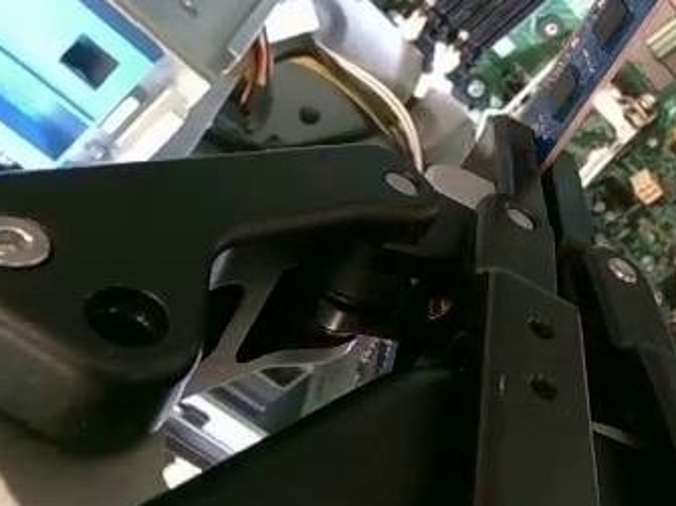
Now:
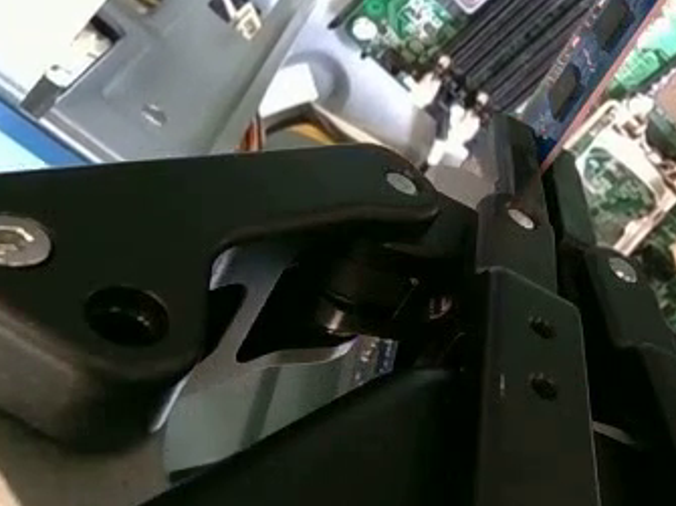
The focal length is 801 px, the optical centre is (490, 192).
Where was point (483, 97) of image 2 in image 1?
[463, 34]
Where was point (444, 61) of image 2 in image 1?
[430, 0]
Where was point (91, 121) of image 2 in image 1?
[141, 3]
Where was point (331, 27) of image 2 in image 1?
out of view
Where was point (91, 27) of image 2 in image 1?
out of view
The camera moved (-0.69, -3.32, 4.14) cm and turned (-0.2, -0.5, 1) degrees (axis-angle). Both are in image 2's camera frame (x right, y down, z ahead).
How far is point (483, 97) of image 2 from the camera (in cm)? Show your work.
Match in image 1: (463, 34)
Lens distortion: small
Corrected for the turn = (463, 34) rotated by (0.2, 0.5, -1) degrees = (467, 32)
Parallax in y = 32 - 97 = -65 px
Pixels from centre = 32 - 192 = -160 px
Depth = (focal length · move down - pixels from centre · move ahead) / parallax = (801 · (-3.32) - (-160) · 4.14) / (-65) = (-2659.32 - (-662.4)) / (-65) = -1996.92 / (-65) = 30.7 cm
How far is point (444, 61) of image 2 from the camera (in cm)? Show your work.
Match in image 1: (430, 0)
Lens distortion: small
Corrected for the turn = (430, 0) rotated by (0.2, 0.5, -1) degrees = (434, -2)
Parallax in y = -2 - 61 = -63 px
Pixels from centre = -2 - 192 = -194 px
Depth = (focal length · move down - pixels from centre · move ahead) / parallax = (801 · (-3.32) - (-194) · 4.14) / (-63) = (-2659.32 - (-803.16)) / (-63) = -1856.16 / (-63) = 29.5 cm
